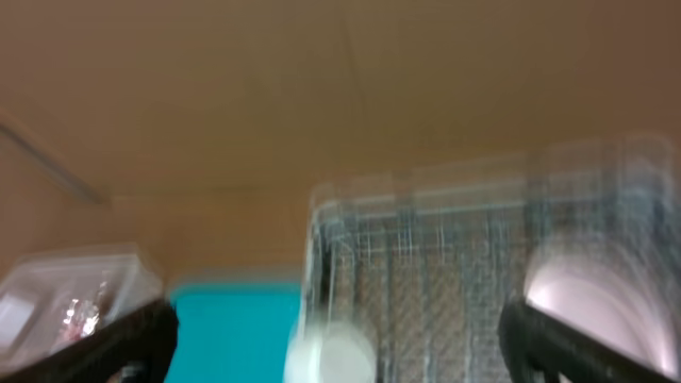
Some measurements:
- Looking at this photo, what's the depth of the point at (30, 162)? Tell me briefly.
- About 871 millimeters from the camera.
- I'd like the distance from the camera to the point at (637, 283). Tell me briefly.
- Maybe 431 millimeters.
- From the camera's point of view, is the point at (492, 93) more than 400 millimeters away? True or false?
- true
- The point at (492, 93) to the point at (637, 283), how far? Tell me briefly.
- Just about 321 millimeters.
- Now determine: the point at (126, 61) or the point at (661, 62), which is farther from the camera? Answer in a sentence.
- The farther one is the point at (126, 61).
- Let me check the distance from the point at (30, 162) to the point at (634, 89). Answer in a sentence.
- It's about 1278 millimeters.
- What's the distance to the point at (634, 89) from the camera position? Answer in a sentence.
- The point at (634, 89) sits about 505 millimeters away.
